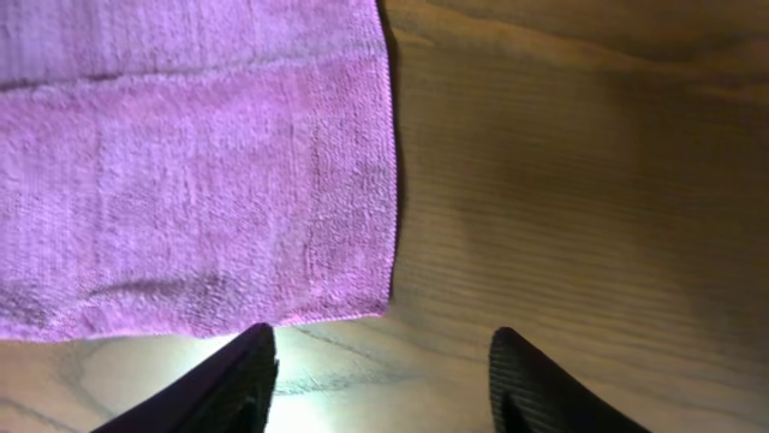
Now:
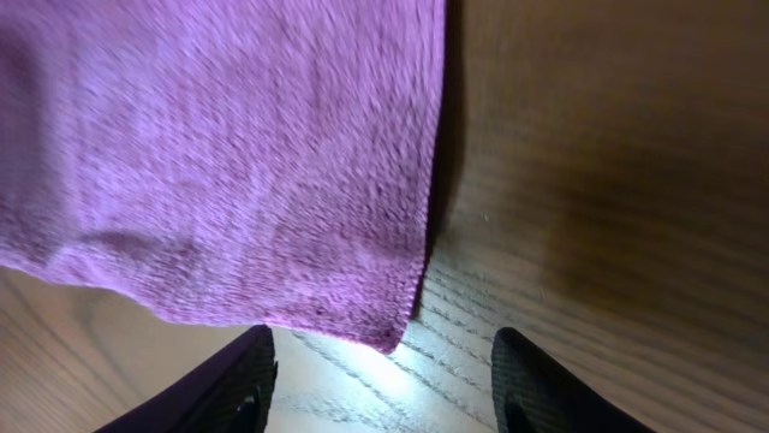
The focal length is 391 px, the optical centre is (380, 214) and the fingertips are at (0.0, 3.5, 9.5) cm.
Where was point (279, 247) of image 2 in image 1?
[308, 257]
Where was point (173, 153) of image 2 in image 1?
[199, 212]
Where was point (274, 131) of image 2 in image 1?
[287, 191]
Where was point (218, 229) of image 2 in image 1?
[241, 262]
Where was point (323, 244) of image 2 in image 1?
[337, 251]
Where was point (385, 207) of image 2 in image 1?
[374, 224]
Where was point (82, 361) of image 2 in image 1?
[62, 427]
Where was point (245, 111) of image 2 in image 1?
[264, 180]
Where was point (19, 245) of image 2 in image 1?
[10, 313]
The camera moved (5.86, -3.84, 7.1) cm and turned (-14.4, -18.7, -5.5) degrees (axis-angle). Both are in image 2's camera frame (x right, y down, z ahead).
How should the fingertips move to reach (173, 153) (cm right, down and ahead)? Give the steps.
In image 1: (199, 212)
Lens distortion: small
Without the rotation = (199, 212) rotated by (14.4, 18.7, 5.5) degrees = (340, 105)
Shift in x = 340 - 173 = 167 px
Pixels from centre = 340 - 380 = -40 px
Depth = (focal length · move right - pixels from centre · move ahead) / shift = (391 · 5.86 - (-40) · 7.1) / 167 = (2291.26 - (-284)) / 167 = 2575.26 / 167 = 15.4 cm
Right of the camera = (x - centre x) · depth / focal length = (173 - 380) · 15.4 / 391 = -8.2 cm
Down from the camera = (y - centre y) · depth / focal length = (153 - 214) · 15.4 / 391 = -2.4 cm
Offset = (right, down, depth) - fingertips = (-8.2, -2.4, 15.4) - (0.0, 3.5, 9.5) = (-8.2, -5.9, 5.9) cm
Between the fingers? no
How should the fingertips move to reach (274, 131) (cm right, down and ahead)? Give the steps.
In image 1: (287, 191)
Lens distortion: small
Without the rotation = (287, 191) rotated by (14.4, 18.7, 5.5) degrees = (423, 87)
Shift in x = 423 - 274 = 149 px
Pixels from centre = 423 - 380 = 43 px
Depth = (focal length · move right - pixels from centre · move ahead) / shift = (391 · 5.86 - 43 · 7.1) / 149 = (2291.26 - 305.3) / 149 = 1985.96 / 149 = 13.3 cm
Right of the camera = (x - centre x) · depth / focal length = (274 - 380) · 13.3 / 391 = -3.6 cm
Down from the camera = (y - centre y) · depth / focal length = (131 - 214) · 13.3 / 391 = -2.8 cm
Offset = (right, down, depth) - fingertips = (-3.6, -2.8, 13.3) - (0.0, 3.5, 9.5) = (-3.6, -6.3, 3.8) cm
Between the fingers? no
